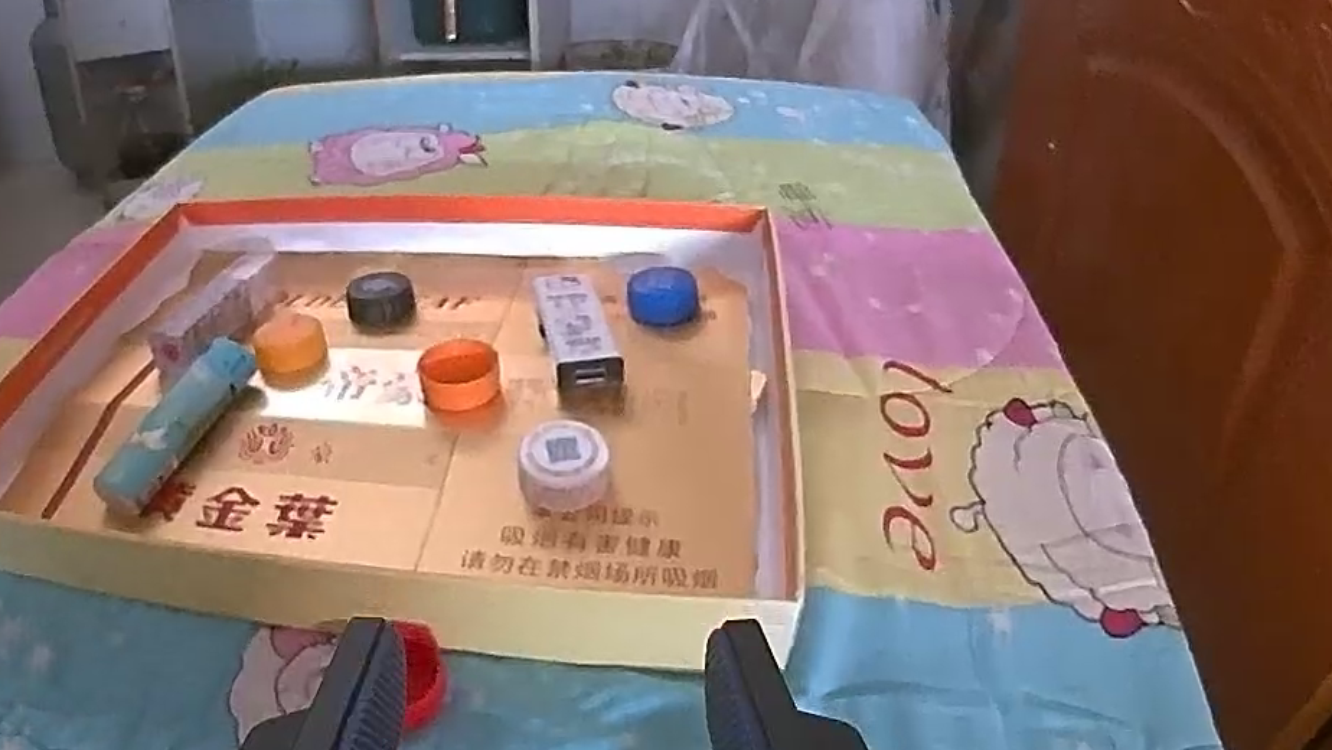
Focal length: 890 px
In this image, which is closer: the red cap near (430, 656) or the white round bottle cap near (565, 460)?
The red cap.
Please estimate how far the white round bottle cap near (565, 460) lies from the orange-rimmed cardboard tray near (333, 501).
~79 millimetres.
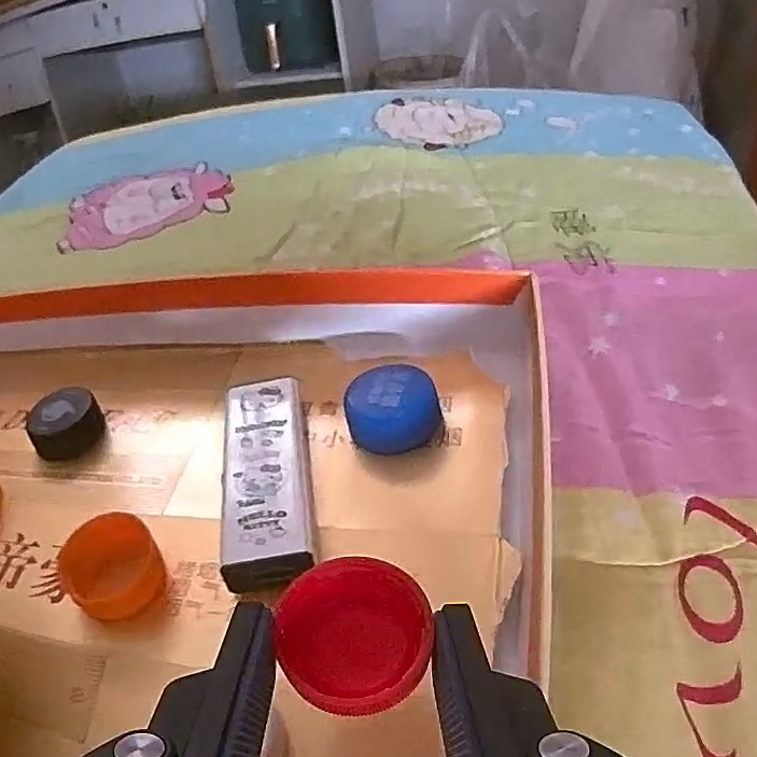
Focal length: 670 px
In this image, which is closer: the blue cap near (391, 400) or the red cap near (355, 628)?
The red cap.
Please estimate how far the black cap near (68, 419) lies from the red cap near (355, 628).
~150 millimetres.
